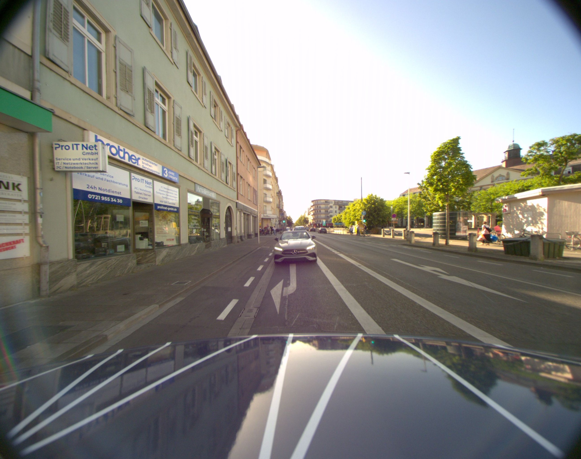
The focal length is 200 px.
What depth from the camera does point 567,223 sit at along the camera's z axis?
558 inches

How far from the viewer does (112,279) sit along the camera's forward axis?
228 inches

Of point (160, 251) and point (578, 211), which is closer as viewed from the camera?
point (160, 251)

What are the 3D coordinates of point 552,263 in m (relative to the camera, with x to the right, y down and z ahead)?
(9.85, 1.19, 7.69)

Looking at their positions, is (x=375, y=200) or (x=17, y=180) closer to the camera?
(x=17, y=180)

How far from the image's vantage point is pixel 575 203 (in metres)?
13.8

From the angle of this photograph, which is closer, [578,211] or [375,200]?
[578,211]

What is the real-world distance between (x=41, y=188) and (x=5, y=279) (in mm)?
1837

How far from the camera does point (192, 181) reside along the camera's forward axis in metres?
10.6

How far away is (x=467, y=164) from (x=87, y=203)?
1905cm

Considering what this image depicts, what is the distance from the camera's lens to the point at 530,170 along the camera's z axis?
23.2m

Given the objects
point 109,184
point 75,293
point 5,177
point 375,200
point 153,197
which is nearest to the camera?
point 5,177

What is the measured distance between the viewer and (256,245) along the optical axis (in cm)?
1808

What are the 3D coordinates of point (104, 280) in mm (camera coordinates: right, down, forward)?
(-5082, 1334, 5548)

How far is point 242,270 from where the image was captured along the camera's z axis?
793cm

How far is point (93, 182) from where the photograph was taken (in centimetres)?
536

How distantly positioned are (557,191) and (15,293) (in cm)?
2631

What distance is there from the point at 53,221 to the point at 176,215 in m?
5.21

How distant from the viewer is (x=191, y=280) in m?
6.16

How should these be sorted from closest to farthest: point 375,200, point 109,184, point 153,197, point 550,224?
point 109,184 → point 153,197 → point 550,224 → point 375,200

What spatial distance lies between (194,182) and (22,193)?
23.4 feet

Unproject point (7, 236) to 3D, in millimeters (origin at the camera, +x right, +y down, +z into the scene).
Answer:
(-5121, 76, 3677)

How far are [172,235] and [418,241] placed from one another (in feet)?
61.2
